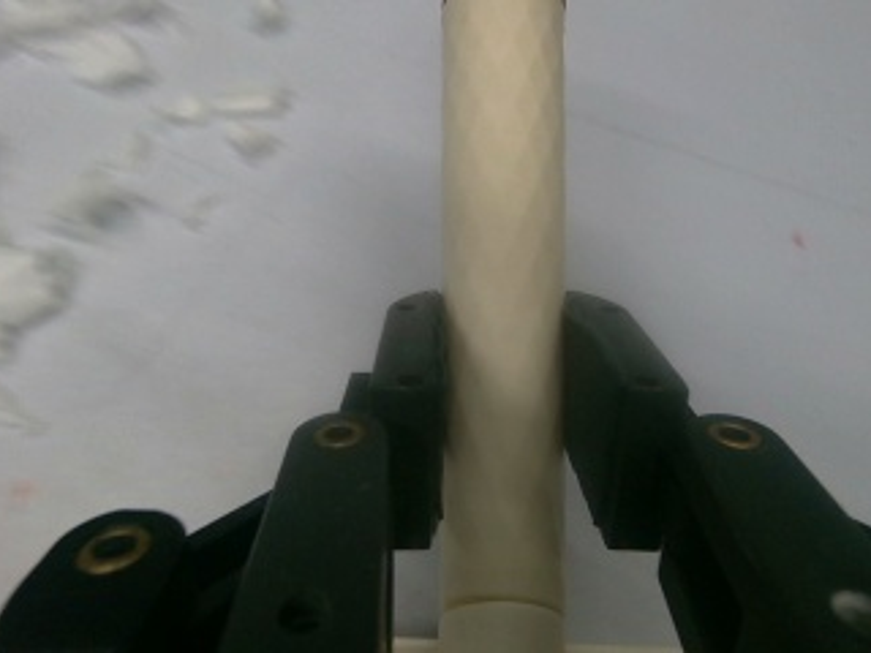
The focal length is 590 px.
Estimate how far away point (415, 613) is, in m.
0.117
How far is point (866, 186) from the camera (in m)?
0.164
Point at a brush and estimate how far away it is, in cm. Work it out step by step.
Position in the image: (504, 202)
Opposite edges: (451, 326), (560, 326)
Size in the image = 560 - 451 = 109 px
Actual size: about 1.8 cm
Distance = focal length * actual size / size in the image = 590 * 1.8 / 109 = 9.7 cm
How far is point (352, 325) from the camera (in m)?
0.150
